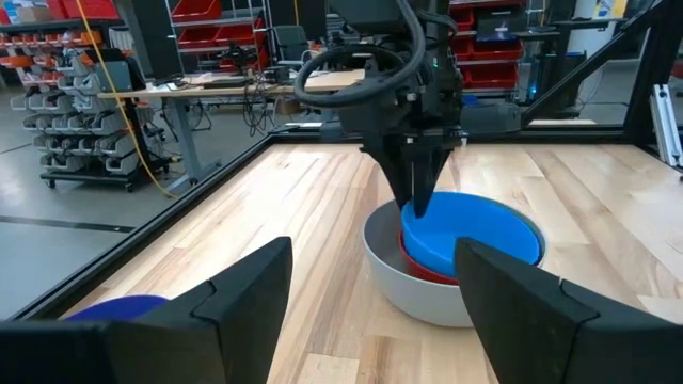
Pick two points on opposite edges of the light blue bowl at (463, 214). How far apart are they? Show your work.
True size ≈ 11.6 cm
Opposite edges: (405, 241), (529, 221)
Apparent size = √((529 - 405)² + (241 - 221)²) = 126 px
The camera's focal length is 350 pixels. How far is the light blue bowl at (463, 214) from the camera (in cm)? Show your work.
Distance = focal length × true size / apparent size = 350 × 11.6 / 126 = 32.2 cm
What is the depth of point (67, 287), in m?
0.339
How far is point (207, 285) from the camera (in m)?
0.073
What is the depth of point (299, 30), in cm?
407.6
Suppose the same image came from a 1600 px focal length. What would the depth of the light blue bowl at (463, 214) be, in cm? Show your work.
Distance = focal length × true size / apparent size = 1600 × 11.6 / 126 = 147.3 cm
